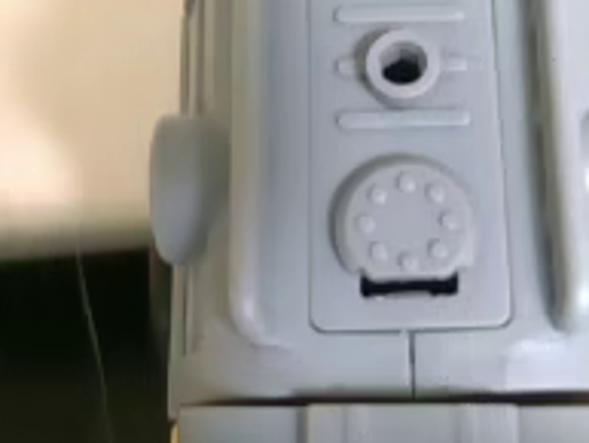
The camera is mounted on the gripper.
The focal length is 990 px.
(1) Tell me if point (x=1, y=194) is nearer to the camera than 100 millimeters.
Solution: No
(2) What depth would a depth sensor at the camera report for point (x=291, y=96)?
Solution: 89 millimeters
(3) Estimate how far from the lens point (x=114, y=84) is.
Solution: 170 millimeters
(4) Point (x=114, y=84) is how far from point (x=1, y=194)?
Solution: 26 millimeters
(5) I want the one farther from the camera, point (x=514, y=340) or point (x=96, y=47).
Solution: Point (x=96, y=47)
(6) Report the depth value at point (x=404, y=65).
Solution: 92 millimeters
(7) How far is it from point (x=404, y=65) over to point (x=96, y=47)?
Solution: 93 millimeters
(8) What depth does the camera see point (x=404, y=148) at?
Solution: 88 millimeters
